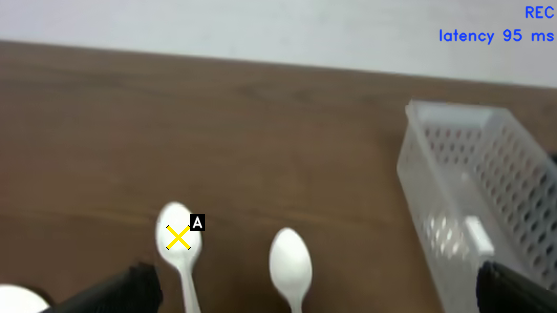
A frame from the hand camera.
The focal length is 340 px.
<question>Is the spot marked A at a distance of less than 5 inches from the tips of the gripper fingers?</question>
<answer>No</answer>
